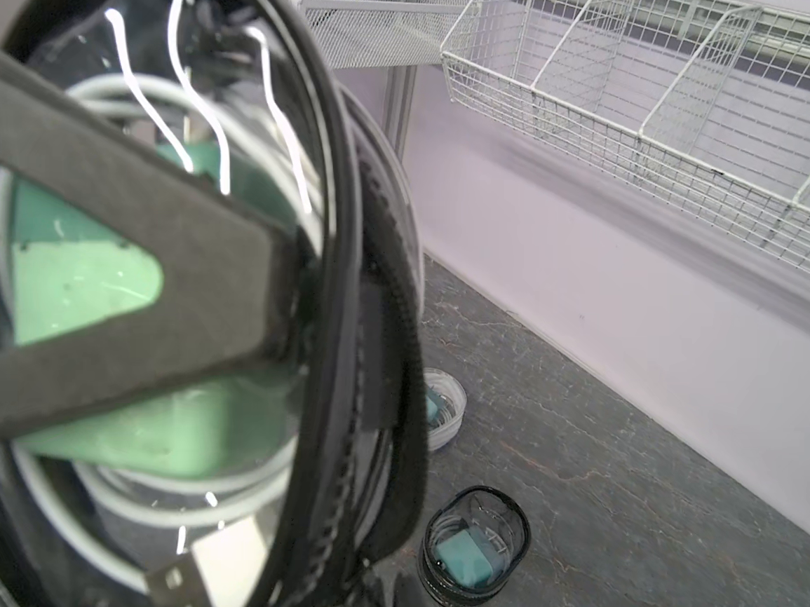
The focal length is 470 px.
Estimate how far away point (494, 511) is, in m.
0.447
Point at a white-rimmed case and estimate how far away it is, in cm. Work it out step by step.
Pixel: (445, 405)
Edge pixels: (444, 372), (448, 443)
Apparent size = √((448 − 444)² + (443 − 372)²) = 71 px
Physical size ≈ 7.6 cm
Depth = focal length × physical size ÷ apparent size = 470 × 7.6 ÷ 71 = 50.3 cm
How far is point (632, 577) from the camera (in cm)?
44.5
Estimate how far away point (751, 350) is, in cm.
50.5
